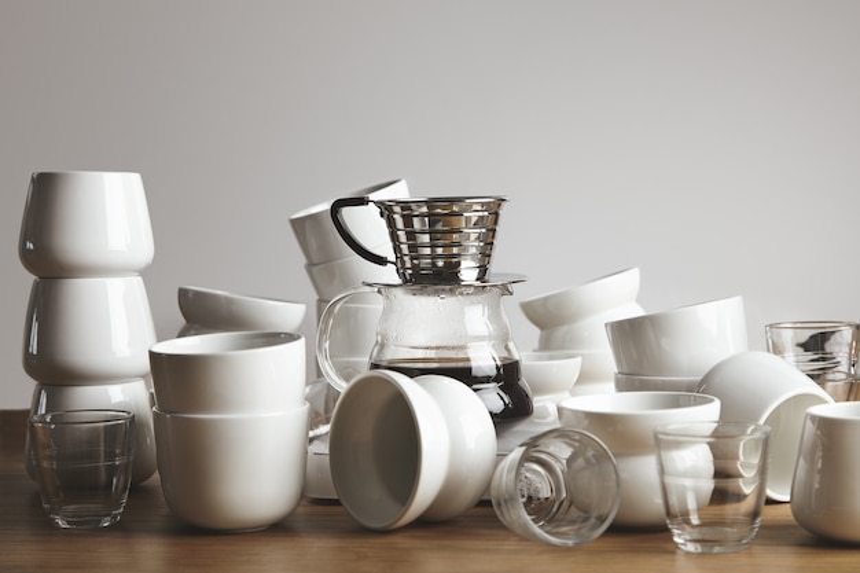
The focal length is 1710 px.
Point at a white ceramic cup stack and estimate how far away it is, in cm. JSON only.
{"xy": [353, 313], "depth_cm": 151.1}
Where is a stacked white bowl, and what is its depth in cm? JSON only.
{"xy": [88, 298], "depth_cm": 139.3}
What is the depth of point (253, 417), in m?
1.229
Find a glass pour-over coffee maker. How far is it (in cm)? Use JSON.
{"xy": [440, 301], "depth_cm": 132.3}
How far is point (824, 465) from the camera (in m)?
1.169
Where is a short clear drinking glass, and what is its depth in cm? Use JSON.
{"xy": [713, 482], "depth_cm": 116.4}
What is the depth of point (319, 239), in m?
1.510
